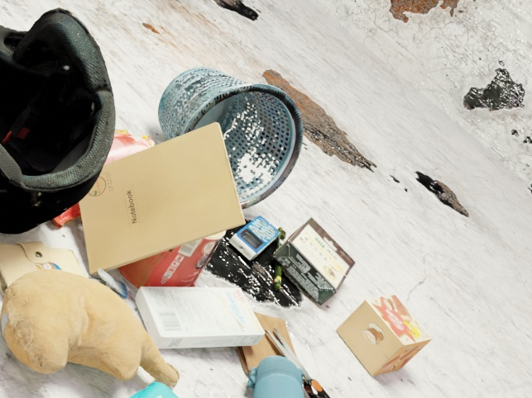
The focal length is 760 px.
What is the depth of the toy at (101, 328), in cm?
83.5
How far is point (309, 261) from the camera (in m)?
1.228
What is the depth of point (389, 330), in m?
1.139
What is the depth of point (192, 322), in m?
0.963
